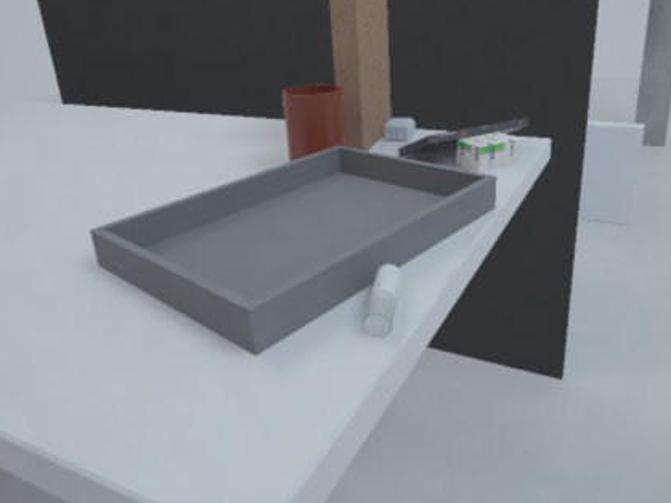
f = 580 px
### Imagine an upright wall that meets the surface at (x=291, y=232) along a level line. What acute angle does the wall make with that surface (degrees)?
90

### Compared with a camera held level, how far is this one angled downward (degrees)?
26

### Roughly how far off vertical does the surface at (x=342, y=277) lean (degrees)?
0

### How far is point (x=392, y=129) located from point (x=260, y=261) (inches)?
15

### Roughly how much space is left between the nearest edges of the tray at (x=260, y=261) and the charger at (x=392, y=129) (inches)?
5

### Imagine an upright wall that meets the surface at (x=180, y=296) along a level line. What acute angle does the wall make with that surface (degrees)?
0

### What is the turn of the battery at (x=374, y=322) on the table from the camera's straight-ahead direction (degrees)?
14

